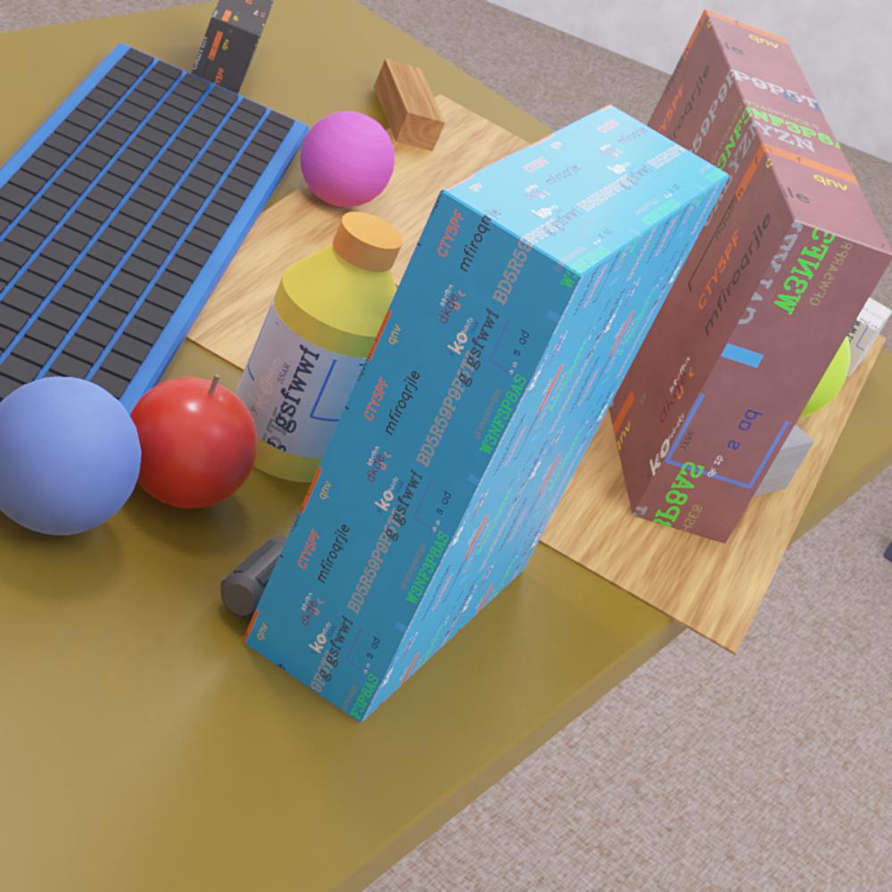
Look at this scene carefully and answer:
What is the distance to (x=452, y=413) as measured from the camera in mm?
766

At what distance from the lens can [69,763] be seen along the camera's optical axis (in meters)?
0.753

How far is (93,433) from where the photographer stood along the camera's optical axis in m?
0.822

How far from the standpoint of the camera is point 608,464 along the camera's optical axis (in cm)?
109.0

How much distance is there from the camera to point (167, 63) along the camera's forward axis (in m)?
1.251

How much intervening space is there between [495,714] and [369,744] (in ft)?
0.237

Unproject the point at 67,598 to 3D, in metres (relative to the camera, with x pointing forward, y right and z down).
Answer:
(0.829, -0.156, 0.063)

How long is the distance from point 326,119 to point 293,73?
177 millimetres

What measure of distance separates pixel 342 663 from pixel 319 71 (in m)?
0.651

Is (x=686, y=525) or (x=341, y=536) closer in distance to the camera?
(x=341, y=536)

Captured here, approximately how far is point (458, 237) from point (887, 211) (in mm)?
3162

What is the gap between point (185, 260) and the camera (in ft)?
3.486

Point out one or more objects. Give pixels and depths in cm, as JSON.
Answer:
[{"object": "box", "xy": [231, 42], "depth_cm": 125.8}, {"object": "bottle", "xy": [317, 344], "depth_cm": 92.2}]

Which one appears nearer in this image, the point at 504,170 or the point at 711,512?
the point at 504,170

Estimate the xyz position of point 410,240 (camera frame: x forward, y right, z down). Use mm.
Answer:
(1219, -21, -124)

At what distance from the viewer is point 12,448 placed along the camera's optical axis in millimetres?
818

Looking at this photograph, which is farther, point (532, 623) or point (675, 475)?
point (675, 475)

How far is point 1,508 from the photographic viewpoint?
2.754ft
